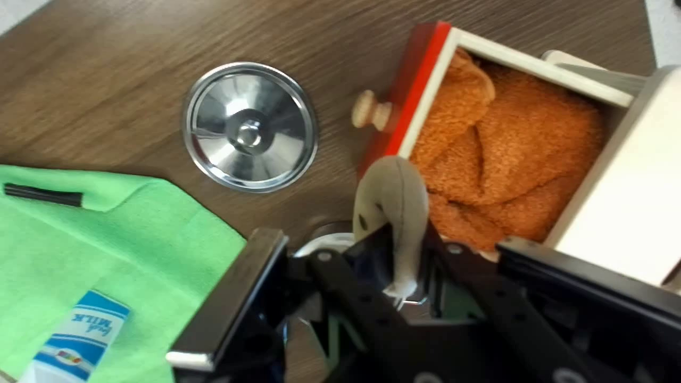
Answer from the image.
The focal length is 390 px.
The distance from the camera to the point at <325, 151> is 29.7 cm.
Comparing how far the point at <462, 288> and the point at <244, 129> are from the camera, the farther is the point at <244, 129>.
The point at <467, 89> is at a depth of 21.1 cm.
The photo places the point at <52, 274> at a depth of 34.1 cm.
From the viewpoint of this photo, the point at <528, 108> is 21.4 cm away.
